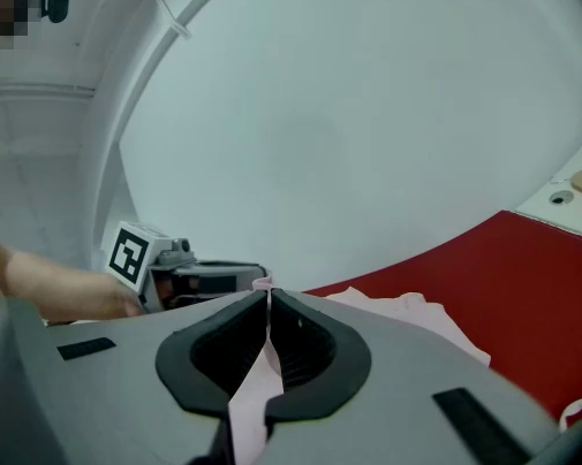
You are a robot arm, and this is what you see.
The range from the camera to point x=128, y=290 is 15.5 centimetres.
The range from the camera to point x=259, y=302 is 10.0 centimetres.
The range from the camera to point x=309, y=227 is 51.3 centimetres.
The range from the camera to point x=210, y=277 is 17.3 centimetres.
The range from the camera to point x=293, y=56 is 36.3 centimetres.
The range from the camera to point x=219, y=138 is 53.3 centimetres.
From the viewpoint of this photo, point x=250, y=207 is 56.6 centimetres away.
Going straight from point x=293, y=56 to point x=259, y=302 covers 61.6 centimetres.
